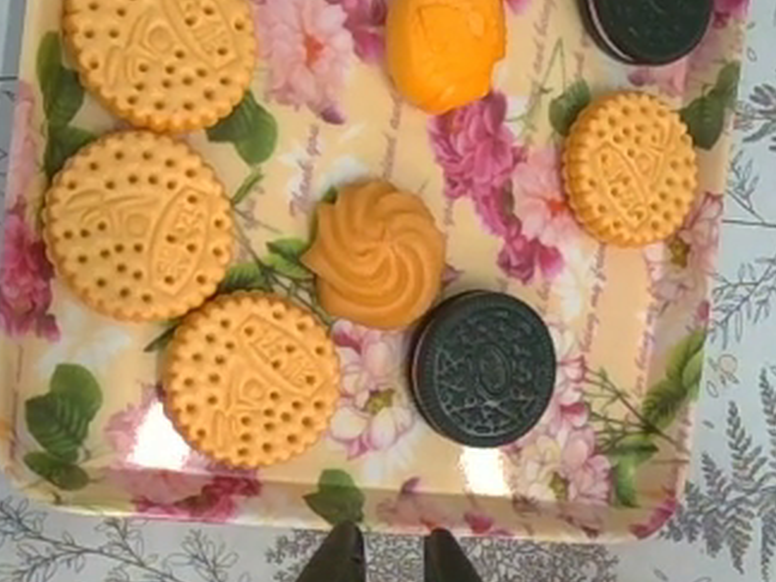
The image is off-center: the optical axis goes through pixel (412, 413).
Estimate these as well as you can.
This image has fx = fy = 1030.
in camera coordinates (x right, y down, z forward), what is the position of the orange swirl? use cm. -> (-1.0, -4.4, 28.4)
